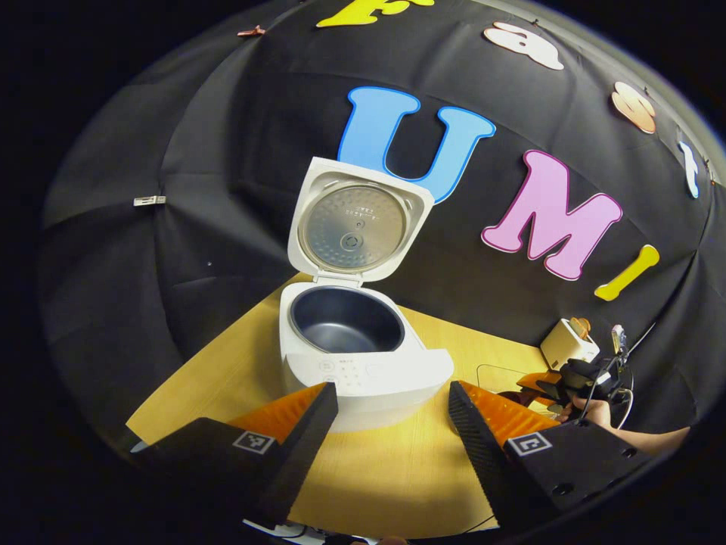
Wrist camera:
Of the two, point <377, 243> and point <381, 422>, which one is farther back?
Point <377, 243> is further away.
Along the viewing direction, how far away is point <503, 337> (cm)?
It's about 73.1 cm away.
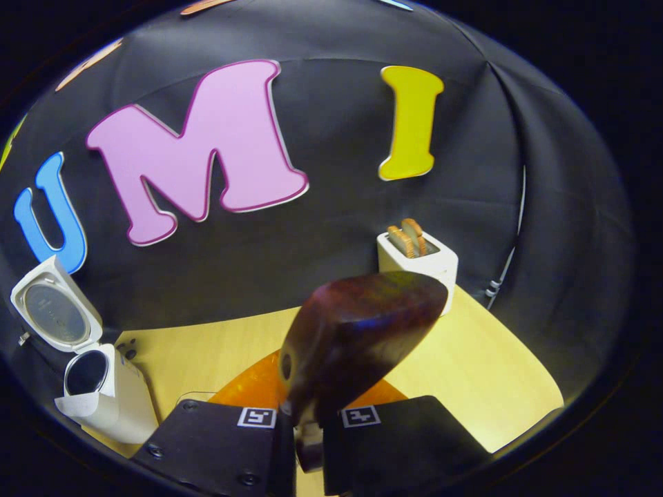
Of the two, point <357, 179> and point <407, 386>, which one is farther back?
Point <357, 179> is further away.
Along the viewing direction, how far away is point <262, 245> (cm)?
It's about 44.0 cm away.
